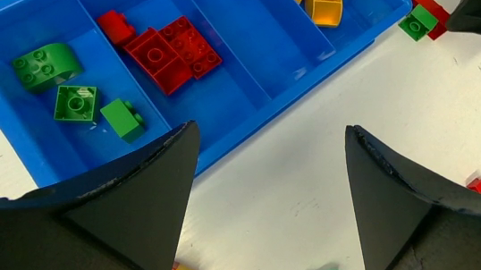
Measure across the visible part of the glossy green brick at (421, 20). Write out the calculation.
Real span ≈ 3.6 cm
Opposite edges: (408, 34), (429, 12)
Span in the image = sqrt((429 - 408)^2 + (34 - 12)^2) = 30 px
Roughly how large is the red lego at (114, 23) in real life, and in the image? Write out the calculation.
Real span ≈ 3.3 cm
Opposite edges: (106, 12), (128, 42)
Span in the image = sqrt((128 - 106)^2 + (42 - 12)^2) = 37 px
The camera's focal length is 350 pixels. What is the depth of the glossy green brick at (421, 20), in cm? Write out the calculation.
Distance from the camera = focal length * real span / span in the image = 350 * 3.6 / 30 = 42.0 cm
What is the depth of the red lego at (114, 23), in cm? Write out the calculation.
Distance from the camera = focal length * real span / span in the image = 350 * 3.3 / 37 = 31.2 cm
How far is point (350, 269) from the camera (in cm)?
33.9
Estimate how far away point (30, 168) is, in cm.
23.9
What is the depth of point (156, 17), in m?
0.372
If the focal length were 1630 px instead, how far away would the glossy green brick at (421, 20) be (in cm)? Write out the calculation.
Distance from the camera = focal length * real span / span in the image = 1630 * 3.6 / 30 = 195.6 cm
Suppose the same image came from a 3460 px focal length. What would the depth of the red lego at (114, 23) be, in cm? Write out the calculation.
Distance from the camera = focal length * real span / span in the image = 3460 * 3.3 / 37 = 308.6 cm
